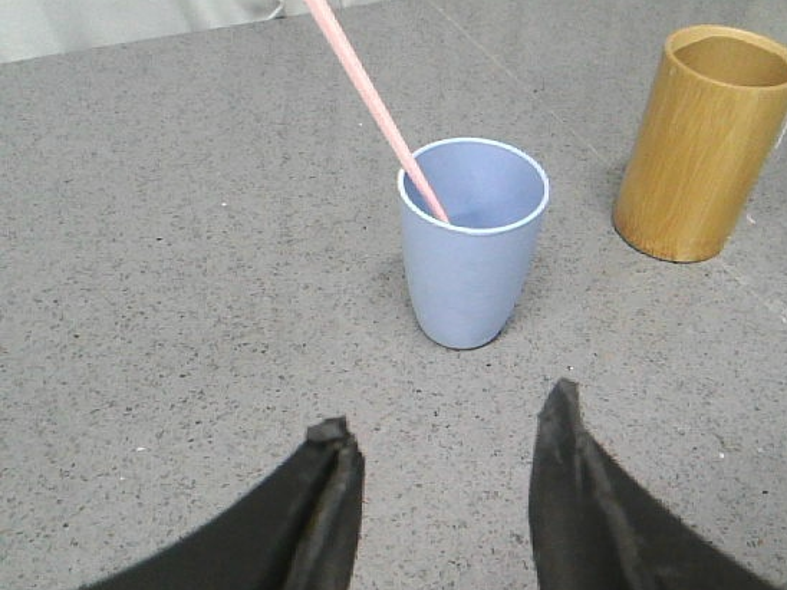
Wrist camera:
[request] Could a parallel gripper set to 13 centimetres close around the cup near column 471, row 240? Return a boolean.
[reply] True
[request] depth of the chopstick near column 372, row 98
(Unit: centimeters)
[reply] It's about 33.4 centimetres away.
[request] From the chopstick near column 372, row 98, how far is the cup near column 471, row 240? (Unit: centimeters)
[reply] ~8.2 centimetres
